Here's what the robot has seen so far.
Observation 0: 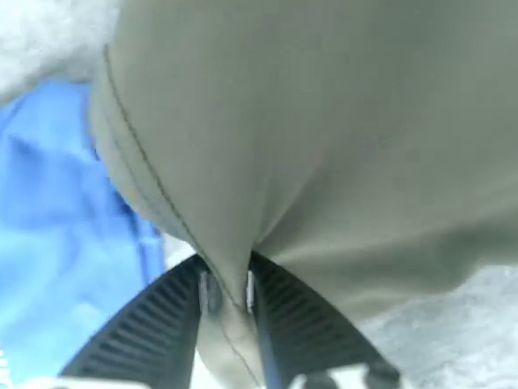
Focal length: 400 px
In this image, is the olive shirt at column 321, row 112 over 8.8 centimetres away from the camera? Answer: Yep
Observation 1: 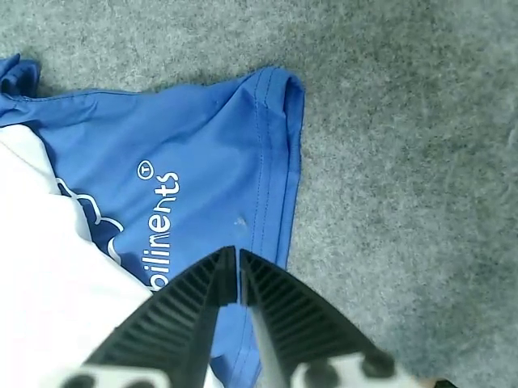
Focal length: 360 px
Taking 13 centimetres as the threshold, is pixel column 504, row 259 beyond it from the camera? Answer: Yep
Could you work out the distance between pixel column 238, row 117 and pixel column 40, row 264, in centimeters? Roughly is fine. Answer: 17 centimetres
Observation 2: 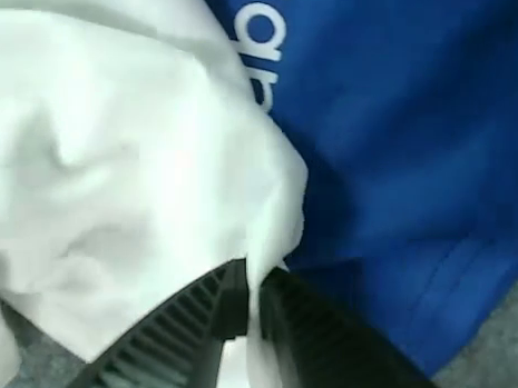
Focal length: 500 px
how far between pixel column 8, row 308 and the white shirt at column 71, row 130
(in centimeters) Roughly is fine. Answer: 8 centimetres
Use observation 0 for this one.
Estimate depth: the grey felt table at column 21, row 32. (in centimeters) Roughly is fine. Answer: 13 centimetres
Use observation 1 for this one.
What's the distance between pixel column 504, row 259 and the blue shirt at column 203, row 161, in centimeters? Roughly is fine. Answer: 20 centimetres
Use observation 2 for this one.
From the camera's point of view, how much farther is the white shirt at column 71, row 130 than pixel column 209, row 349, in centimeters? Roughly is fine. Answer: 3 centimetres
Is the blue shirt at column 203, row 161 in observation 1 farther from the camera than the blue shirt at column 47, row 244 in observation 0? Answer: Yep
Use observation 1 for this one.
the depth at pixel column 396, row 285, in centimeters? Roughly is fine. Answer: 24 centimetres
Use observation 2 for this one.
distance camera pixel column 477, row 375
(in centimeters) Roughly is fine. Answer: 15 centimetres
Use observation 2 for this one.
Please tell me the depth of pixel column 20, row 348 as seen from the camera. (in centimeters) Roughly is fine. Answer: 19 centimetres
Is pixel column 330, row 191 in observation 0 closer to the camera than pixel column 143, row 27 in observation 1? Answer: Yep
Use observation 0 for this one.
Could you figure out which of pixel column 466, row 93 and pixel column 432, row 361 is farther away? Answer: Pixel column 432, row 361
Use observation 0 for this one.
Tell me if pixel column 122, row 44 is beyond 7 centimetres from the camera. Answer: Yep
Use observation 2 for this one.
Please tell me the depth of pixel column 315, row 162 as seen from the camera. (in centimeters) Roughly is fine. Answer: 14 centimetres
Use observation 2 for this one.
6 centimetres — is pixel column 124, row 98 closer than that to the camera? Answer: Nope
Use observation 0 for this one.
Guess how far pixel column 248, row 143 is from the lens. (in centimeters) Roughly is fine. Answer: 14 centimetres
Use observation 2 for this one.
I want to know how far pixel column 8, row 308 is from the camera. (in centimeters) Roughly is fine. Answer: 18 centimetres
